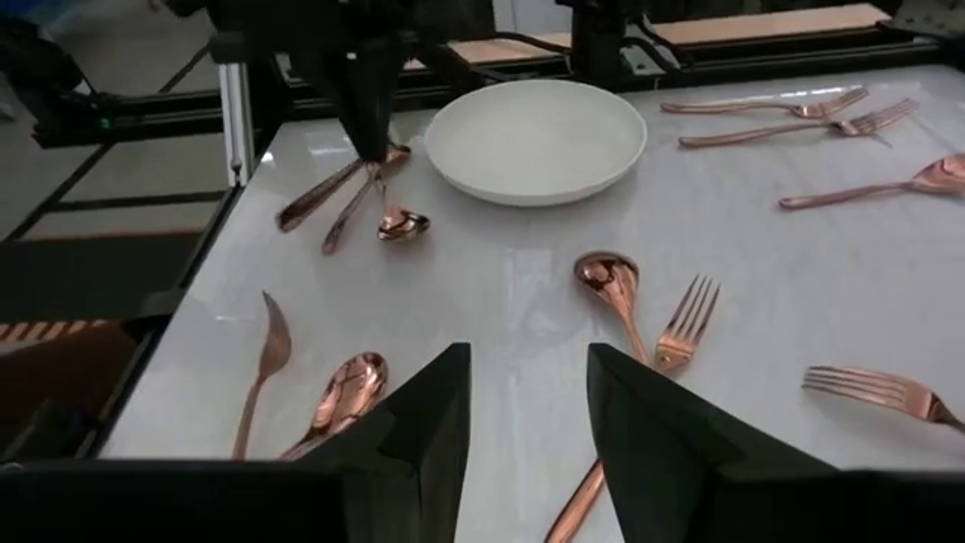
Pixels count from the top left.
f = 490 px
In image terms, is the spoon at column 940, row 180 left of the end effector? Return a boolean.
False

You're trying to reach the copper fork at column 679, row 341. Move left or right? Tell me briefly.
Right.

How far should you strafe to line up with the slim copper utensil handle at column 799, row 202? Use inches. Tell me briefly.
Should be 9.3 inches right.

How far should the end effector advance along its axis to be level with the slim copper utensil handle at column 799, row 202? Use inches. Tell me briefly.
10.9 inches forward.

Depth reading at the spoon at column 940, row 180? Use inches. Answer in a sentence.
The depth is 14.6 inches.

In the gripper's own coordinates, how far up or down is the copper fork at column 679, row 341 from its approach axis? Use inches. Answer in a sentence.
You'd move 3.5 inches down.

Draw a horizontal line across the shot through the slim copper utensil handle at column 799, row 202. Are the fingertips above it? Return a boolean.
False.

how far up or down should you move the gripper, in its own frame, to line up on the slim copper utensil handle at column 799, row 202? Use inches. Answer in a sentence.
You'd move 1.0 inches down.

